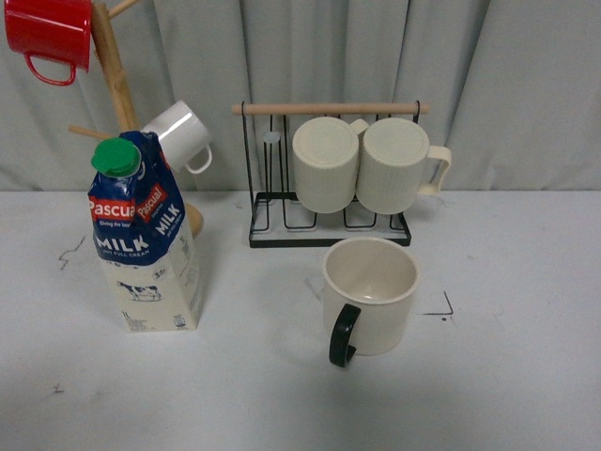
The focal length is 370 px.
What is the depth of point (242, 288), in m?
0.317
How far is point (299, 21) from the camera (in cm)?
44.8
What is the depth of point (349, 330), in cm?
31.8
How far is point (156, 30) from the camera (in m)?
0.461
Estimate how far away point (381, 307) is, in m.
0.336
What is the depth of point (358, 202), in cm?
49.6
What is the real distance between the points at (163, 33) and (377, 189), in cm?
33.0
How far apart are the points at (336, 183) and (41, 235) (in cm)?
52.2
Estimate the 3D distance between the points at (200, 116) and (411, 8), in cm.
29.7
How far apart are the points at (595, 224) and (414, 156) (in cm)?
34.8
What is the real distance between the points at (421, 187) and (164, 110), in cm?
36.4
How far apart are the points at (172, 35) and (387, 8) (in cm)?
26.7
